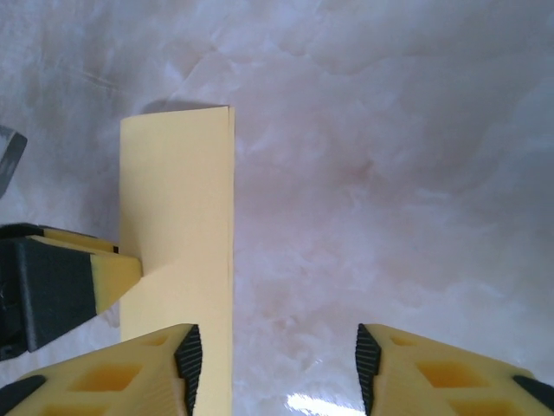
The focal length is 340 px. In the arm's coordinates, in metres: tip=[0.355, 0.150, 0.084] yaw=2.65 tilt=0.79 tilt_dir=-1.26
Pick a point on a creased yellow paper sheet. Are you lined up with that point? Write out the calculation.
Creased yellow paper sheet: pixel (177, 153)
Going straight down, the gripper lands at: (374, 298)
Error right in the image ≈ -0.128 m
Error up in the image ≈ 0.083 m
Image right, in the arm's axes = (cos(yaw), sin(yaw)) = (cos(2.65), sin(2.65)) = (-0.882, 0.472)
Image up, in the arm's axes = (-sin(yaw), cos(yaw)) = (-0.472, -0.882)
Move = error right · image right + error up · image up = -0.128 · (-0.882, 0.472) + 0.083 · (-0.472, -0.882) = (0.074, -0.134) m
Target = tip + move = (0.355, 0.150) + (0.074, -0.134) = (0.429, 0.016) m
Distance to move = √(0.074² + (-0.134)²) = 0.153 m
Lined up (within 0.02 m)? 0.153 ≥ 0.02, so no
